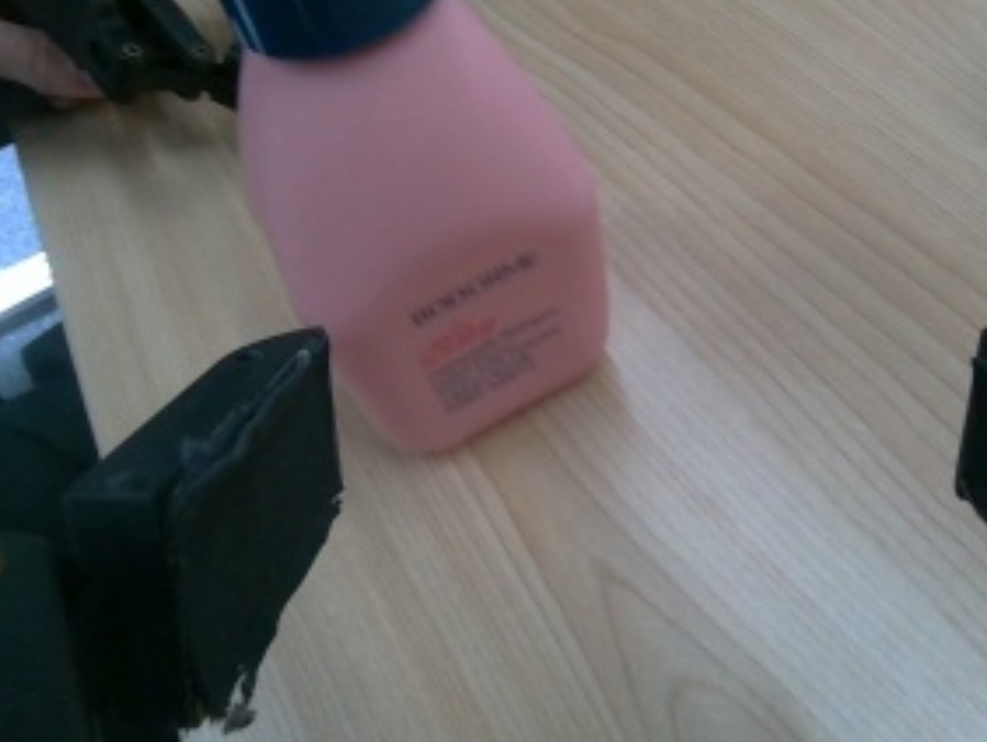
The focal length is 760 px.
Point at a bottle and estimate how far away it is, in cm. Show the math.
Pixel: (414, 166)
Edges: (257, 217), (521, 73)
Apparent size = √((521 − 257)² + (217 − 73)²) = 301 px
Actual size ≈ 5.8 cm
Depth = focal length × actual size / apparent size = 760 × 5.8 / 301 = 14.6 cm
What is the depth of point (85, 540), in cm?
6.0
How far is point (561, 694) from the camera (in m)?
0.17
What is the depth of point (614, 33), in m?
0.31
